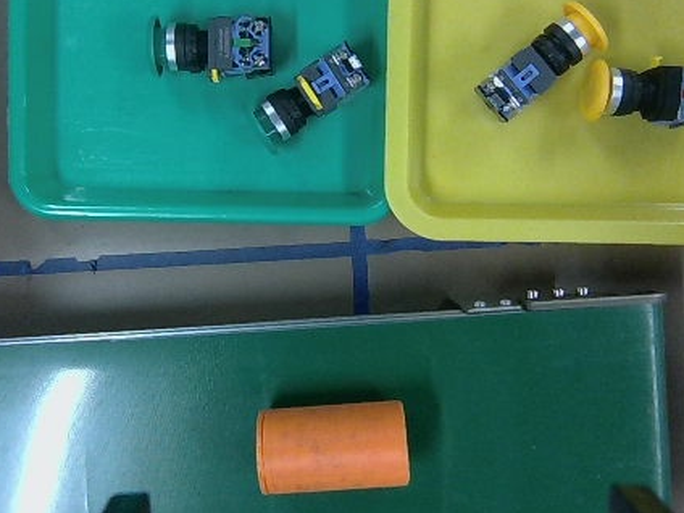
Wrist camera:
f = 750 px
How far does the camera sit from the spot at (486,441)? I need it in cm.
Roughly 43.8 cm from the viewpoint.
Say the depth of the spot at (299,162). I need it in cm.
That's 49.3 cm.
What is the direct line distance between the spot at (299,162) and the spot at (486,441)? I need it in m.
Roughly 0.209 m.
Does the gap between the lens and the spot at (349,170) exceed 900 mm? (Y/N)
N
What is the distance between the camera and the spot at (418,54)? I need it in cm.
Approximately 47.7 cm.
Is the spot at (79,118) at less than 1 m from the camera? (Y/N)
Y
